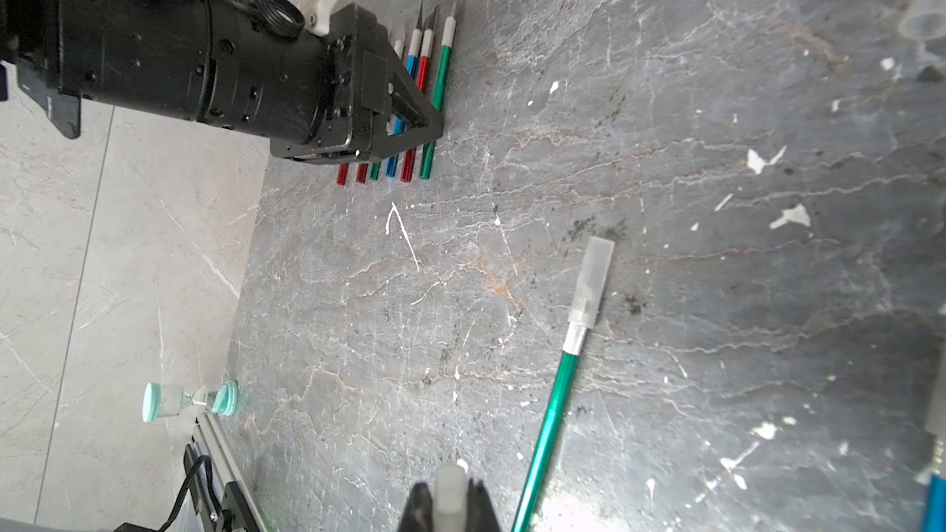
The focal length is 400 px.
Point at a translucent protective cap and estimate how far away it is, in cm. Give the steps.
Position in the image: (600, 248)
Edges: (580, 324), (602, 238)
Apparent size = sqrt((602 - 580)^2 + (324 - 238)^2) = 89 px
Real size ≈ 4.0 cm
Distance = focal length * real size / apparent size = 400 * 4.0 / 89 = 18.0 cm
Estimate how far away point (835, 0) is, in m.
0.143
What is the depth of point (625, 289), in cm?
18.3
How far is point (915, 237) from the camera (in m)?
0.122
